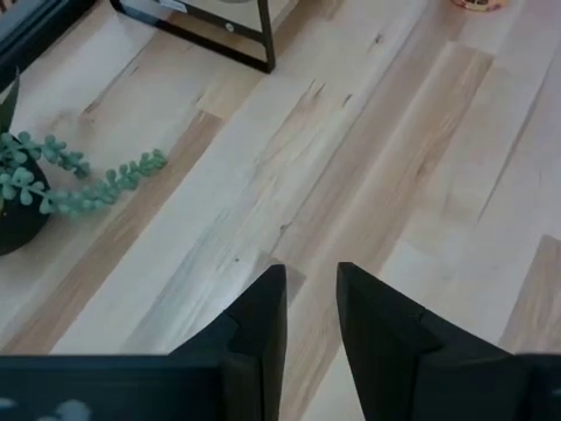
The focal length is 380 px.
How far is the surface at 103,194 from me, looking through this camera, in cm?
30.7 cm
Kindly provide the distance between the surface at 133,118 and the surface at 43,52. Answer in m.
0.147 m
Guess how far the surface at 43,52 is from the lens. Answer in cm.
39.3 cm
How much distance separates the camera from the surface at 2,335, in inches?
11.0 in
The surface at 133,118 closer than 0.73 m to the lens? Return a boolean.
true
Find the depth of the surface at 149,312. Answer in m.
0.277 m
